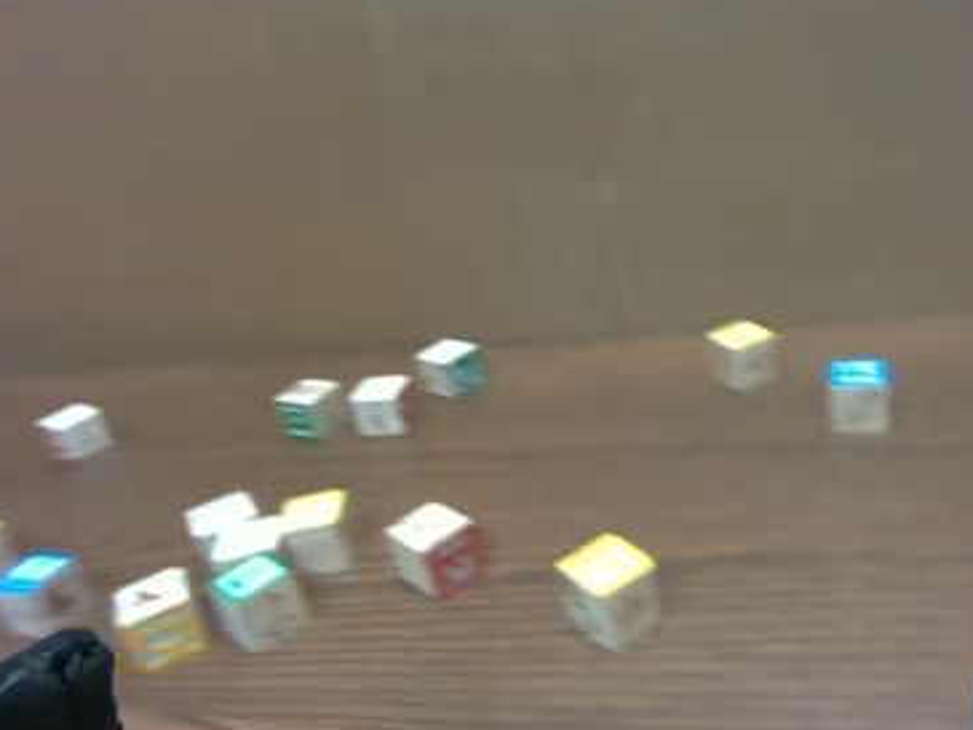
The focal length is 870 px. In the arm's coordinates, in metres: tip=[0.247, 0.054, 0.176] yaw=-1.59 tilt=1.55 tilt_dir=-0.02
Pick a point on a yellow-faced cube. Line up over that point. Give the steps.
Yellow-faced cube: at (608, 576)
Where the gripper would land: below the image
Error right in the image ≈ -0.012 m
Error up in the image ≈ 0.211 m
Image right, in the arm's axes = (cos(yaw), sin(yaw)) = (cos(-1.59), sin(-1.59)) = (-0.019, -1.000)
Image up, in the arm's axes = (-sin(yaw), cos(yaw)) = (1.000, -0.019)
Move = error right * image right + error up * image up = -0.012 * (-0.019, -1.000) + 0.211 * (1.000, -0.019) = (0.211, 0.008) m
New position = tip + move = (0.247, 0.054) + (0.211, 0.008) = (0.458, 0.062) m
Distance to move = sqrt(0.211^2 + 0.008^2) = 0.211 m
Lined up before moving (within 0.02 m)? 0.211 >= 0.02, so no
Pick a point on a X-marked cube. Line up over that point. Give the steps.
X-marked cube: at (156, 629)
Where the gripper would land: below the image
Error right in the image ≈ -0.222 m
Error up in the image ≈ 0.232 m
Image right, in the arm's axes = (cos(yaw), sin(yaw)) = (cos(-1.59), sin(-1.59)) = (-0.019, -1.000)
Image up, in the arm's axes = (-sin(yaw), cos(yaw)) = (1.000, -0.019)
Move = error right * image right + error up * image up = -0.222 * (-0.019, -1.000) + 0.232 * (1.000, -0.019) = (0.236, 0.218) m
New position = tip + move = (0.247, 0.054) + (0.236, 0.218) = (0.483, 0.272) m
Distance to move = sqrt(0.236^2 + 0.218^2) = 0.321 m
Lined up before moving (within 0.02 m)? 0.321 >= 0.02, so no
